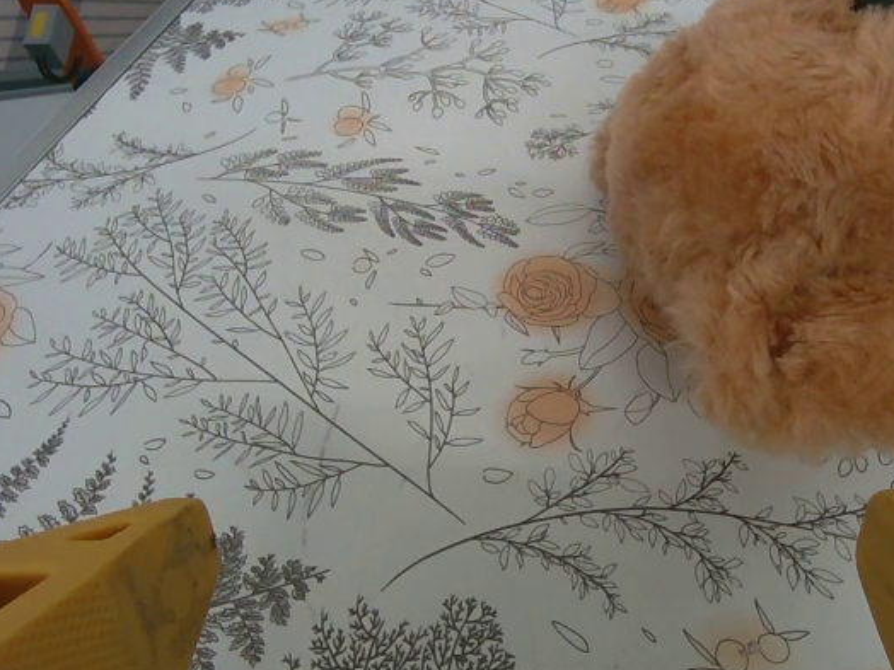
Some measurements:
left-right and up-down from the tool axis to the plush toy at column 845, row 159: Right: 5.5 cm, then up: 4.0 cm
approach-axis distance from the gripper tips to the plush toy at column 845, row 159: 4.8 cm
